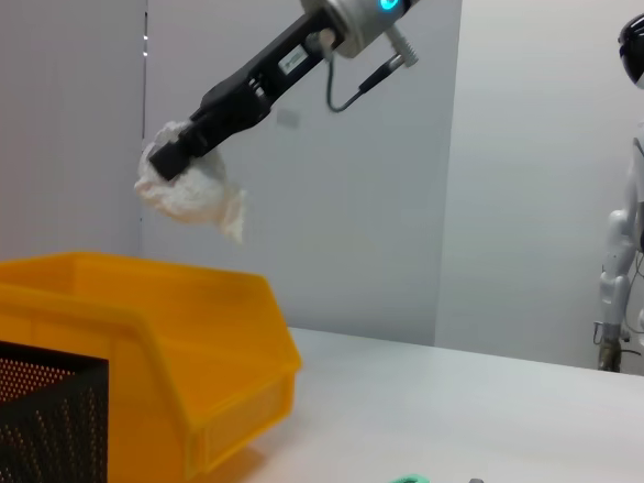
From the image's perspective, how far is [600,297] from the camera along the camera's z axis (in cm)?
216.1

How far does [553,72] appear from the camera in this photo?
2273 mm

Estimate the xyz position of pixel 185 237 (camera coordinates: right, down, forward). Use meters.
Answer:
(-0.180, -0.006, 0.875)

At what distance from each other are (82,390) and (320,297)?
0.562 m

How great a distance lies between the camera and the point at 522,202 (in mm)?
2324

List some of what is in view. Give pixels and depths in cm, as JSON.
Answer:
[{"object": "can", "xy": [126, 311], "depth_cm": 36.8}, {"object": "ball", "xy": [187, 188], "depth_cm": 46.8}]

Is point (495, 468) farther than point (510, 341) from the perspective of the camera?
No

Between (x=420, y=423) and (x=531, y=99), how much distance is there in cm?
196.2

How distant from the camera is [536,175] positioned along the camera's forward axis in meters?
2.307

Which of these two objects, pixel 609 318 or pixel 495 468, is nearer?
pixel 495 468

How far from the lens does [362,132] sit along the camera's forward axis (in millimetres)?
816

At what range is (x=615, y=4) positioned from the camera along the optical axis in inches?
87.52

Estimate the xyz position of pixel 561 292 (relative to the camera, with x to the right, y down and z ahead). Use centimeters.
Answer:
(81.6, 17.3, 232.9)

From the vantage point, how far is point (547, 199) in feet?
7.572

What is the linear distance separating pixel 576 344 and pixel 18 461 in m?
2.315

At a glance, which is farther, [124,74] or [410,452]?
[124,74]

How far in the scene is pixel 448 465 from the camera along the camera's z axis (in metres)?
0.469

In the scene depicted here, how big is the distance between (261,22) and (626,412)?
1.928 ft
